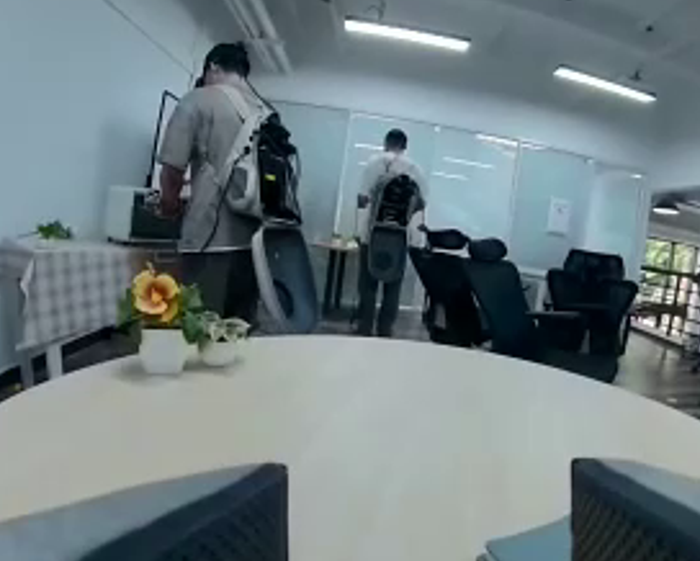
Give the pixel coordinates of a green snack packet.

I don't see the green snack packet anywhere in the frame.

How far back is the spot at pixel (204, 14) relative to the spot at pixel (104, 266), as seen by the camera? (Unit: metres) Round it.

1.6 m

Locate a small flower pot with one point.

(158, 322)

